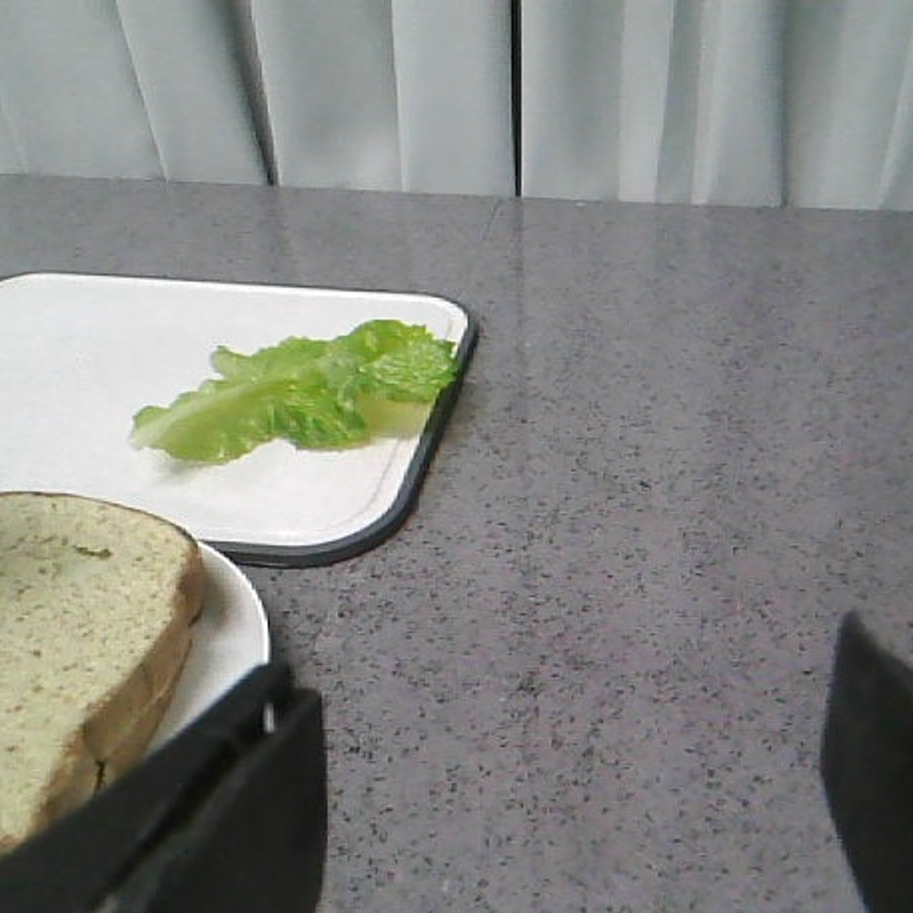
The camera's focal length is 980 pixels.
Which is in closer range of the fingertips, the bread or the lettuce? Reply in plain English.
That would be the bread.
